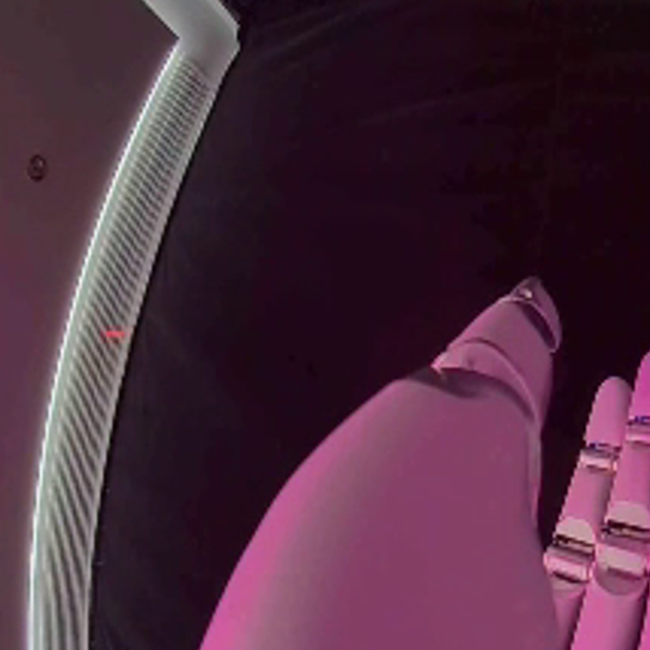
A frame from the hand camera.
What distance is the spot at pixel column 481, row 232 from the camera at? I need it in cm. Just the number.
59.3
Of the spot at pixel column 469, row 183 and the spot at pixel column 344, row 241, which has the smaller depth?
spot at pixel column 469, row 183
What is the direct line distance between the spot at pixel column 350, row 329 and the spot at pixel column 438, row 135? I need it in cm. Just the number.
31.6
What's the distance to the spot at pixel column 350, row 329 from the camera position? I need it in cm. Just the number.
68.6
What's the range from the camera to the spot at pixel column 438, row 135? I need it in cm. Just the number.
71.1
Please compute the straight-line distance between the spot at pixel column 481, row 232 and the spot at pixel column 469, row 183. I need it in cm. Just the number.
8.3
